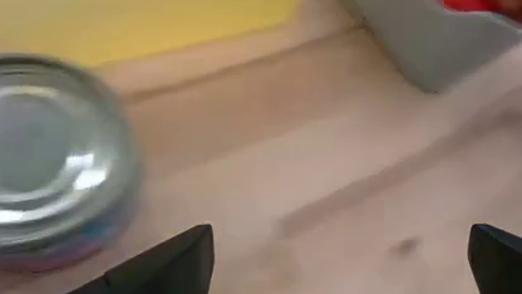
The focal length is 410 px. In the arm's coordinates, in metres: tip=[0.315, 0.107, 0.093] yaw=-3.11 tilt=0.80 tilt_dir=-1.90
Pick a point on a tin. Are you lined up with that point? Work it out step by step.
Tin: pixel (18, 163)
Going straight down, the gripper lands at: (253, 284)
Error right in the picture ≈ -0.100 m
Error up in the picture ≈ 0.034 m
Picture right, in the arm's axes = (cos(yaw), sin(yaw)) = (cos(-3.11), sin(-3.11)) = (-1.000, -0.032)
Picture up, in the arm's axes = (-sin(yaw), cos(yaw)) = (0.032, -1.000)
Move = error right · picture right + error up · picture up = -0.100 · (-1.000, -0.032) + 0.034 · (0.032, -1.000) = (0.101, -0.031) m
Target = tip + move = (0.315, 0.107) + (0.101, -0.031) = (0.416, 0.076) m
Distance to move = √(0.101² + (-0.031)²) = 0.106 m
Lined up (within 0.02 m)? 0.106 ≥ 0.02, so no
